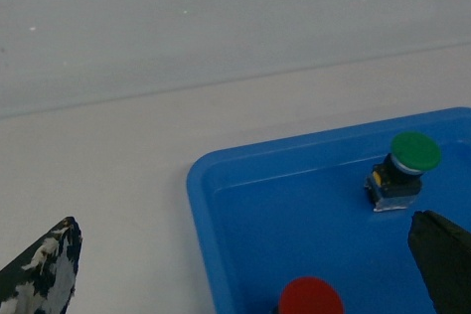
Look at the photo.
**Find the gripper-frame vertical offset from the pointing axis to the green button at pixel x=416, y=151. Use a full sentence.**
The TCP, moving up or down in the end effector's frame to center on the green button at pixel x=416, y=151, needs to go 98 millimeters down.

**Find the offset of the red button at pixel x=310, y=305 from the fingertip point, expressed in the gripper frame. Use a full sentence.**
In the end effector's own frame, reaching the red button at pixel x=310, y=305 takes a move of 47 millimeters to the right, 133 millimeters down and 80 millimeters forward.

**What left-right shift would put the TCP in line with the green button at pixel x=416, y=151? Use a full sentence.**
Laterally, the green button at pixel x=416, y=151 lies away from the gripper tips by 150 millimeters to the right.

